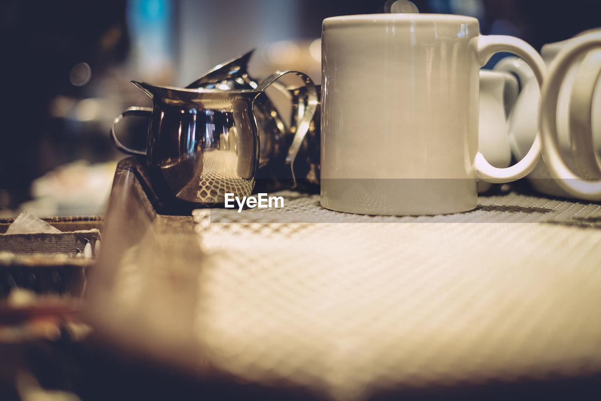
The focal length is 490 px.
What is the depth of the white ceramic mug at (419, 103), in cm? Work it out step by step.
Edges: (320, 139), (540, 140)
True size ≈ 15.7 cm
Size in pixels = √((540 - 320)² + (140 - 139)²) = 220 px
Distance = focal length × true size / size in pixels = 490 × 15.7 / 220 = 35.0 cm
